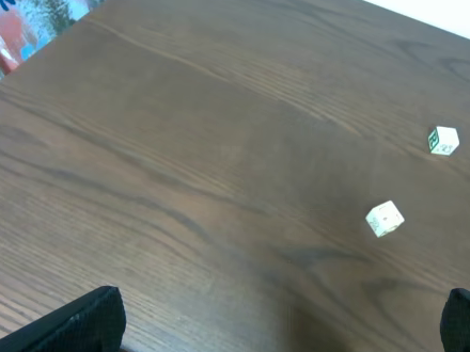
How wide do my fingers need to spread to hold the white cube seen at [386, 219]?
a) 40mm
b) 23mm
a
